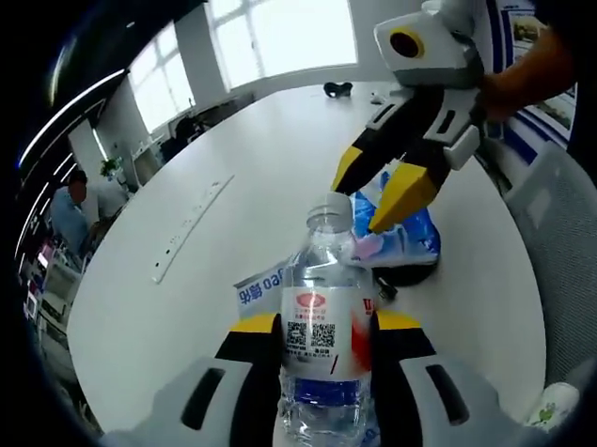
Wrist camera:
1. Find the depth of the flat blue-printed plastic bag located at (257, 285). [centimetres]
20.4 centimetres.
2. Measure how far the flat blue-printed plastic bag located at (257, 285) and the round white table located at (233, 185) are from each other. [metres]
0.272 metres.
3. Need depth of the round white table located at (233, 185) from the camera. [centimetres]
41.1 centimetres.
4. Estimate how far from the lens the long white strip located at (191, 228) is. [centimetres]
34.4 centimetres.
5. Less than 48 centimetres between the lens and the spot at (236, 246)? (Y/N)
Y.
